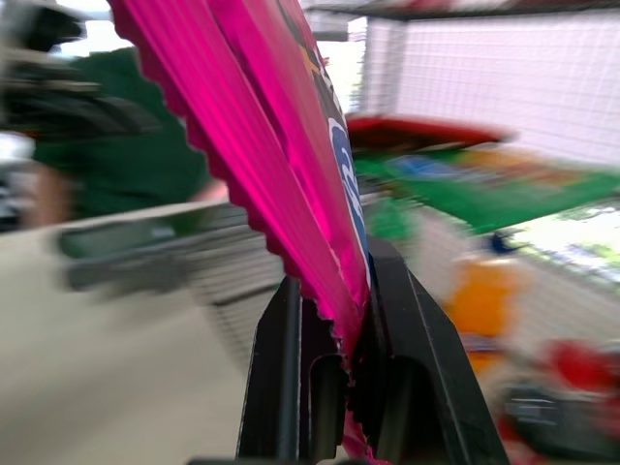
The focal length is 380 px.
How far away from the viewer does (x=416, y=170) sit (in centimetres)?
25.0

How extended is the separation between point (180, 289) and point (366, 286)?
0.493 metres

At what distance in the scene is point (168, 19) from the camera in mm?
50

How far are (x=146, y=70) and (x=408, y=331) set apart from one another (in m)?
0.056

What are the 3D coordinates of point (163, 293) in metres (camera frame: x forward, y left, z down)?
(0.503, 0.187, 0.083)

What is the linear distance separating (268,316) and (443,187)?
182mm

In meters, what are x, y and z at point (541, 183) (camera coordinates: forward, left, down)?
(0.257, -0.159, -0.031)

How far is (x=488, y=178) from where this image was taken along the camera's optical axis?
255mm

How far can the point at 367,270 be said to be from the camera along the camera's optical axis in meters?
0.072

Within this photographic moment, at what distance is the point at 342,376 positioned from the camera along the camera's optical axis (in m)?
0.065

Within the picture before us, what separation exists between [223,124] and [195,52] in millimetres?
10

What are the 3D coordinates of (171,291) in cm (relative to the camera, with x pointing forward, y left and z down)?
(50.9, 17.7, 8.1)

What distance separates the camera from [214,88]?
0.181 feet

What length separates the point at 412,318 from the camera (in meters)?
0.065

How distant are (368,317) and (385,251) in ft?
0.060

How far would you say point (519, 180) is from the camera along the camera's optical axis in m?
0.256

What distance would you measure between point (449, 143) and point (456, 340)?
0.309 meters

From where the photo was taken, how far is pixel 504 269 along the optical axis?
35.4 centimetres
